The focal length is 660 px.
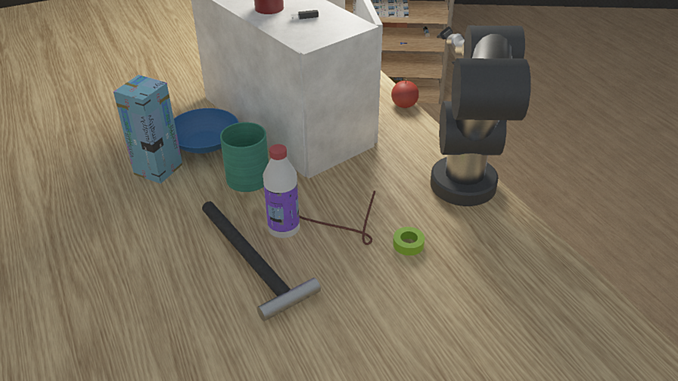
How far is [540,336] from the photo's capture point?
1.055 m

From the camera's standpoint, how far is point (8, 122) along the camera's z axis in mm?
1545

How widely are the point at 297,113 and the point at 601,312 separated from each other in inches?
25.90

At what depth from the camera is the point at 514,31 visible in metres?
1.379

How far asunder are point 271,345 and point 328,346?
3.53 inches

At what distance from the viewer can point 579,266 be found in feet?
3.857

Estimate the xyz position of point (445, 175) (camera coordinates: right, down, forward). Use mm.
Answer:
(214, -31, 1326)

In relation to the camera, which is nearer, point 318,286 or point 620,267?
point 318,286

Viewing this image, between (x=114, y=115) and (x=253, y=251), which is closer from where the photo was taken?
(x=253, y=251)

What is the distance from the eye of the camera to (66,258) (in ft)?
3.922

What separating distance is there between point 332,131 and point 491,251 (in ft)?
1.312

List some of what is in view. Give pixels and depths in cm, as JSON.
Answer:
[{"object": "hammer", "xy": [262, 268], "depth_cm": 114.0}, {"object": "bottle", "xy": [281, 194], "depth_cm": 116.9}, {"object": "plug", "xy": [305, 14], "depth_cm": 130.5}]

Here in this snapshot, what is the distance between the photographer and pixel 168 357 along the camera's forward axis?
3.362 feet

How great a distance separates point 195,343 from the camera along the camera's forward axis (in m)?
1.046

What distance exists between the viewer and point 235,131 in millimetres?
1347

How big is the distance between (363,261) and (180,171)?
1.526 ft

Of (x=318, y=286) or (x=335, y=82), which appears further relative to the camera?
(x=335, y=82)

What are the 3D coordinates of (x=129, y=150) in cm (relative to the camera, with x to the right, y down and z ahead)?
(-42.7, -8.1, 134.5)
